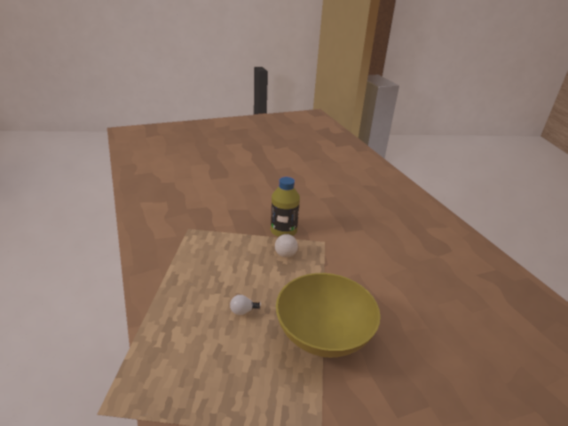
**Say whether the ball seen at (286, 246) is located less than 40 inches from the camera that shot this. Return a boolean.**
True

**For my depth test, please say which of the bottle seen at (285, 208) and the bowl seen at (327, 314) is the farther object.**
bottle

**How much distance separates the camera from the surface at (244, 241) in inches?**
32.3

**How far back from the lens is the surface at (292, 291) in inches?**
25.9

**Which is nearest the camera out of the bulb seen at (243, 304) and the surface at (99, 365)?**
bulb seen at (243, 304)

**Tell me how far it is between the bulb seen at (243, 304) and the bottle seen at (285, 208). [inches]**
8.9

